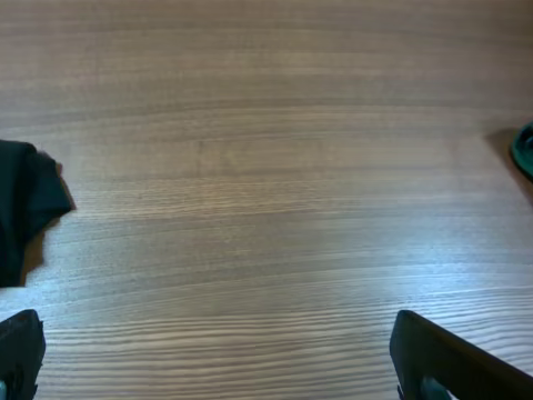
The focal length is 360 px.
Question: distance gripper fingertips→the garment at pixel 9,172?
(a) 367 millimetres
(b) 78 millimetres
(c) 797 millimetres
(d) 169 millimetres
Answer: a

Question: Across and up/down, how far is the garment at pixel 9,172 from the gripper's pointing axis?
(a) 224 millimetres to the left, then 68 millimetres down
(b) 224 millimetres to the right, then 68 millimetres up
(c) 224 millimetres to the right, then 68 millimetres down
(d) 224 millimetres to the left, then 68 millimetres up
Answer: a

